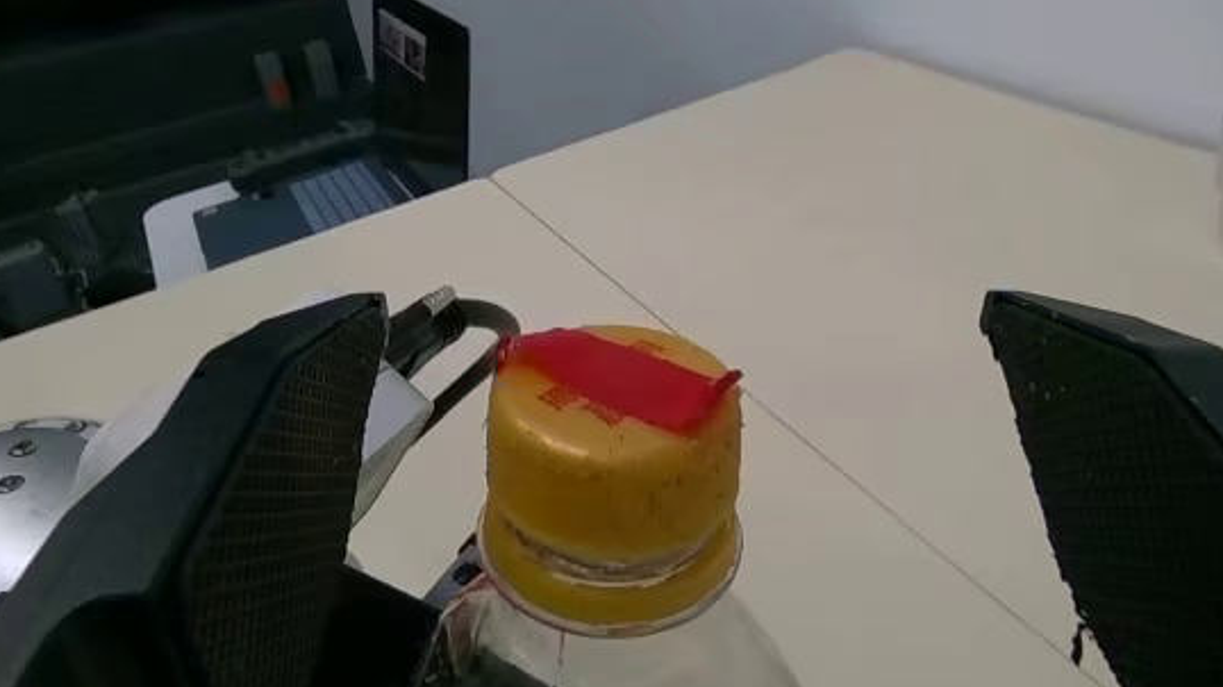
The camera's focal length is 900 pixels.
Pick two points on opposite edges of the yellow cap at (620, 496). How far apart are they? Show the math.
Actual size ~ 2.5 cm
Opposite edges: (489, 488), (734, 503)
Apparent size = sqrt((734 - 489)**2 + (503 - 488)**2) = 245 px
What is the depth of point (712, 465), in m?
0.086
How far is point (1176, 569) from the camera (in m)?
0.071
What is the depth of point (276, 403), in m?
0.072
